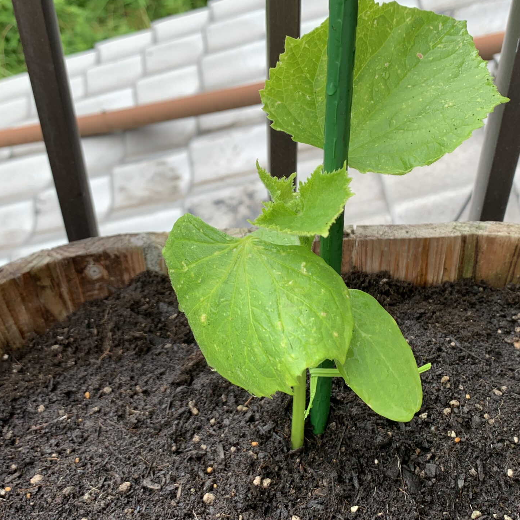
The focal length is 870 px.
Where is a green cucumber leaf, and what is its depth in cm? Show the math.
Pixel: (389, 87)
Edge pixels: (261, 92), (492, 83)
Size in the image = sqrt((492 - 261)^2 + (92 - 83)^2) = 231 px
Physical size: about 11.1 cm
Distance from the camera = focal length * physical size / size in the image = 870 * 11.1 / 231 = 41.8 cm
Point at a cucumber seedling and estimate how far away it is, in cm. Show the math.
Pixel: (278, 266)
Edge pixels: (252, 392), (419, 10)
Size in the image = sqrt((419 - 252)^2 + (392 - 10)^2) = 417 px
Physical size: about 19.7 cm
Distance from the camera = focal length * physical size / size in the image = 870 * 19.7 / 417 = 41.1 cm
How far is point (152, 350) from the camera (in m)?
0.573
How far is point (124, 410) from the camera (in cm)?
53.8
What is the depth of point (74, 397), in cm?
54.9
